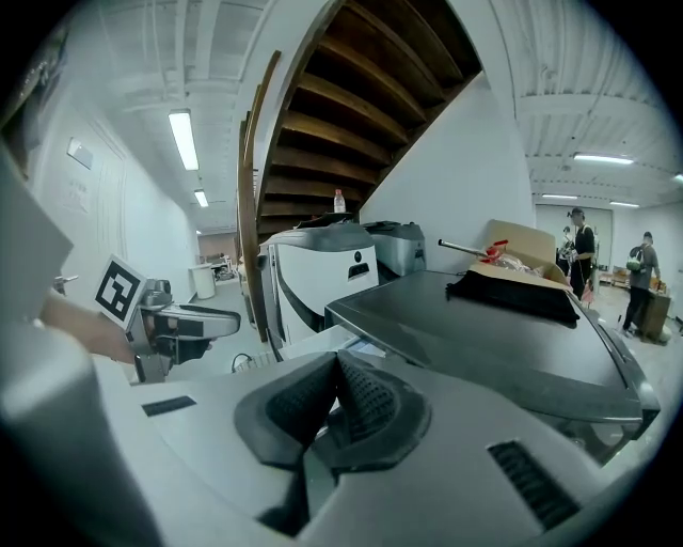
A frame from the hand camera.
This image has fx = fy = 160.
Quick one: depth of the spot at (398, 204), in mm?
1579 mm

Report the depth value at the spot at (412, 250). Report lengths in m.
1.152 m

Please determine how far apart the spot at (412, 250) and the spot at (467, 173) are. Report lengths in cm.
85.4 cm

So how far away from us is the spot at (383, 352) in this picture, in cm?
24.0 cm

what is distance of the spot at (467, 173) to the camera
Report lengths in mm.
1019 mm

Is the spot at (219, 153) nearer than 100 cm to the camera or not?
no

